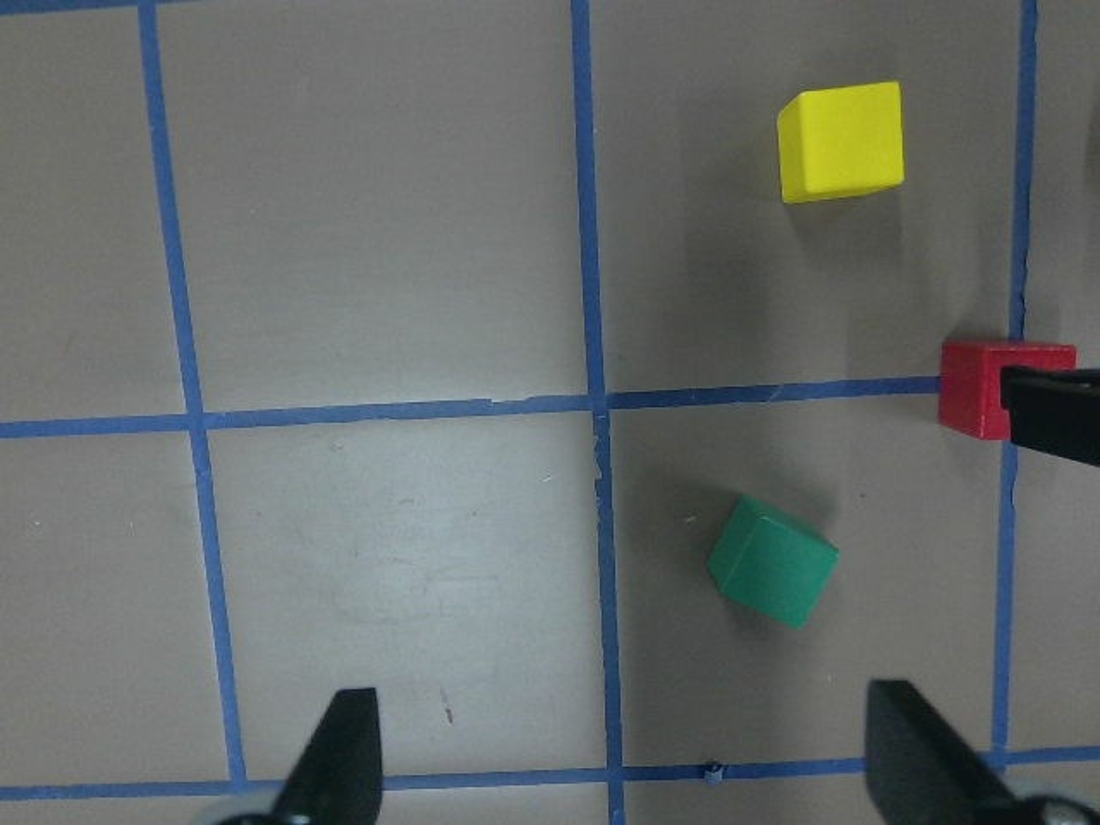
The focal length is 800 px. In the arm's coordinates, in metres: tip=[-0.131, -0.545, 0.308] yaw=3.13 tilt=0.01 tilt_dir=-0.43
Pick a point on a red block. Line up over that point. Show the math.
Red block: pixel (971, 365)
Going straight down, the gripper lands at: (586, 455)
Error right in the picture ≈ 0.205 m
Error up in the picture ≈ 0.050 m
Picture right, in the arm's axes = (cos(yaw), sin(yaw)) = (cos(3.13), sin(3.13)) = (-1.000, 0.012)
Picture up, in the arm's axes = (-sin(yaw), cos(yaw)) = (-0.012, -1.000)
Move = error right × picture right + error up × picture up = 0.205 × (-1.000, 0.012) + 0.050 × (-0.012, -1.000) = (-0.206, -0.048) m
Goal = tip + move = (-0.131, -0.545) + (-0.206, -0.048) = (-0.337, -0.593) m
Distance to move = √((-0.206)² + (-0.048)²) = 0.212 m
Already lined up (within 0.02 m)? 0.212 ≥ 0.02, so no
